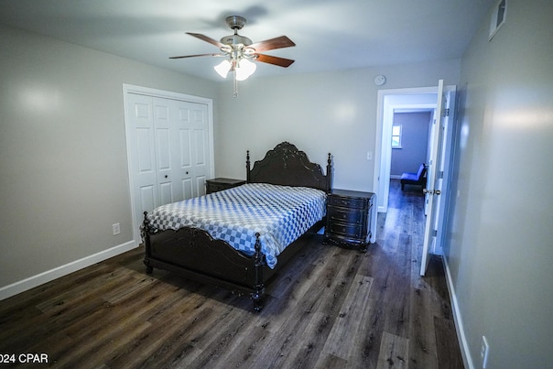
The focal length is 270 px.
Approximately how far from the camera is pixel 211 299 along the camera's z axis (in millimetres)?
2498

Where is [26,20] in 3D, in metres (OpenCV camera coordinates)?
(-2.13, -1.40, 2.23)

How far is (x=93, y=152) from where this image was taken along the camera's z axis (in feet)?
10.1

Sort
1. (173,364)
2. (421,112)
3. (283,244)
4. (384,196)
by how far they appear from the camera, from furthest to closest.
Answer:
(421,112) > (384,196) > (283,244) > (173,364)

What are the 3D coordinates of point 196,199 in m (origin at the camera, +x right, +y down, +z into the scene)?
(-1.05, 0.19, 3.47)

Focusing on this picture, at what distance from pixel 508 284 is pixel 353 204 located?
237 cm

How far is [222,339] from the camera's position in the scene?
2.00 m

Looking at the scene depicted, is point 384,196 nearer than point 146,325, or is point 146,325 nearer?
point 146,325

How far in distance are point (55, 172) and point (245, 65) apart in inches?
90.4

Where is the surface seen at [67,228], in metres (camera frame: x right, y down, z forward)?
(-2.30, 0.48, 2.92)

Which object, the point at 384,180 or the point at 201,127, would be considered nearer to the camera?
the point at 201,127

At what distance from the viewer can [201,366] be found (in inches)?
69.1

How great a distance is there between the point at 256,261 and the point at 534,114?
1932 millimetres

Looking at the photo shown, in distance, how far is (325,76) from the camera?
3932mm

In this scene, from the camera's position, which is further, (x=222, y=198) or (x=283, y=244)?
(x=222, y=198)

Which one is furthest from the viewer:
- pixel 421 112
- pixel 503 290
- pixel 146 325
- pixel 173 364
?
pixel 421 112

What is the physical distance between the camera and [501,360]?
4.07 ft

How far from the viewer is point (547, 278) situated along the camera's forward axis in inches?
36.1

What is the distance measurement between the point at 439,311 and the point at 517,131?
1.73 metres

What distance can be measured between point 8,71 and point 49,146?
71 centimetres

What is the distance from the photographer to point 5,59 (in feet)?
7.71

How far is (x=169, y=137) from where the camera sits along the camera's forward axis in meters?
4.00

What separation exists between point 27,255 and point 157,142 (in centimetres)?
193
